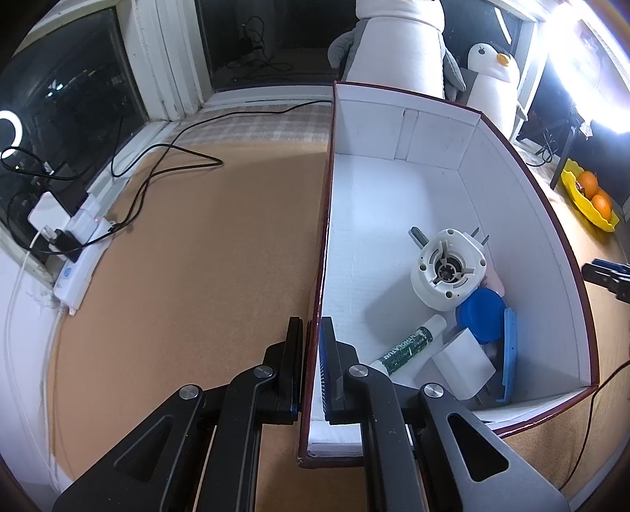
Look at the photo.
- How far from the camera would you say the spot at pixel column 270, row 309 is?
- 19.2 cm.
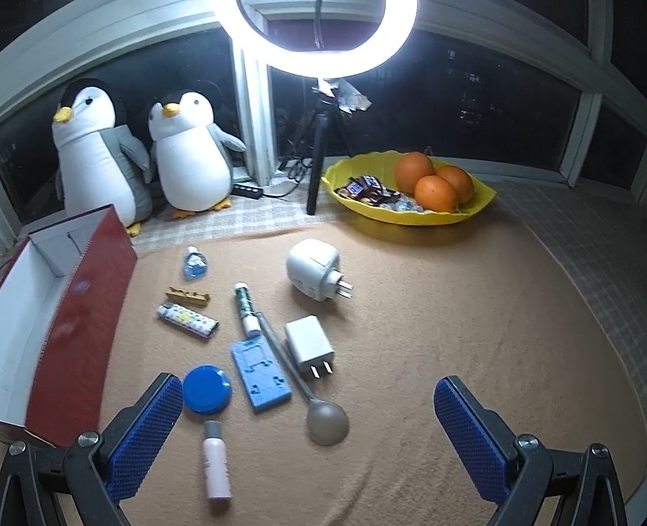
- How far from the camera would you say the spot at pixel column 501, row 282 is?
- 36.9 cm.
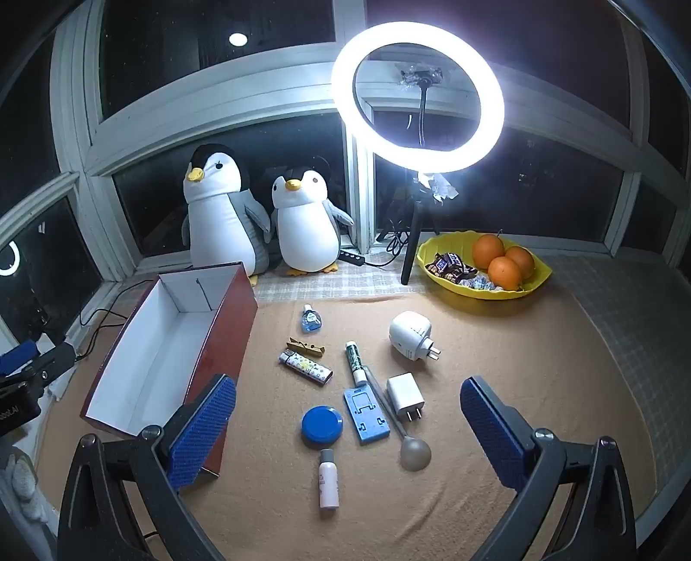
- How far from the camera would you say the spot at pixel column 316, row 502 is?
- 23.2 cm.
